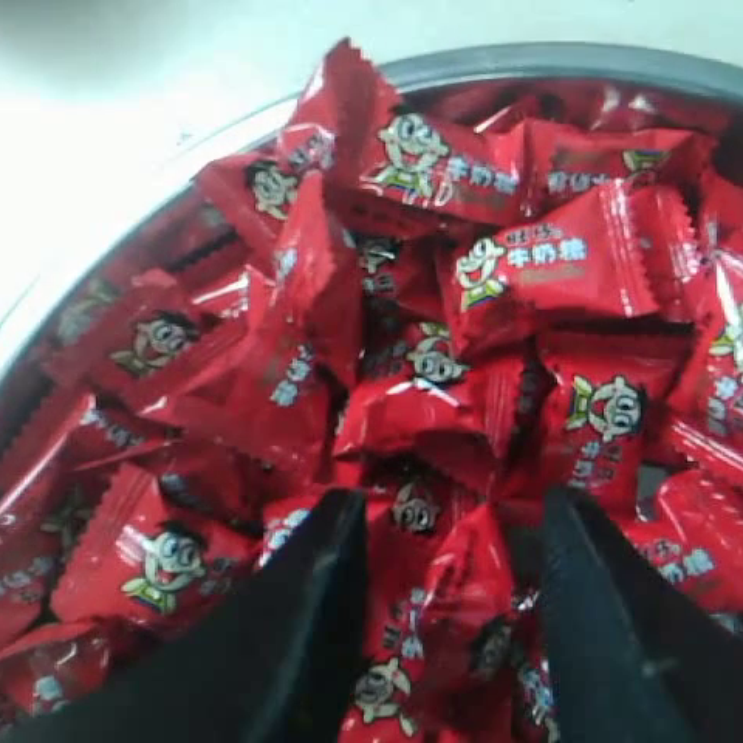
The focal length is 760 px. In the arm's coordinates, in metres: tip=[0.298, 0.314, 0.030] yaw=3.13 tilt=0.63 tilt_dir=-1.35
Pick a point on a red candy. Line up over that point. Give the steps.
Red candy: pixel (573, 263)
Spot straight below the gripper: (472, 541)
Offset right in the picture ≈ 0.019 m
Offset up in the picture ≈ 0.049 m
Picture right, in the arm's axes = (cos(yaw), sin(yaw)) = (cos(3.13), sin(3.13)) = (-1.000, 0.012)
Picture up, in the arm's axes = (-sin(yaw), cos(yaw)) = (-0.012, -1.000)
Move = offset right × picture right + offset up × picture up = 0.019 × (-1.000, 0.012) + 0.049 × (-0.012, -1.000) = (-0.020, -0.049) m
New position = tip + move = (0.298, 0.314) + (-0.020, -0.049) = (0.278, 0.265) m
Distance to move = √((-0.020)² + (-0.049)²) = 0.053 m
Already lined up (within 0.02 m)? 0.053 ≥ 0.02, so no
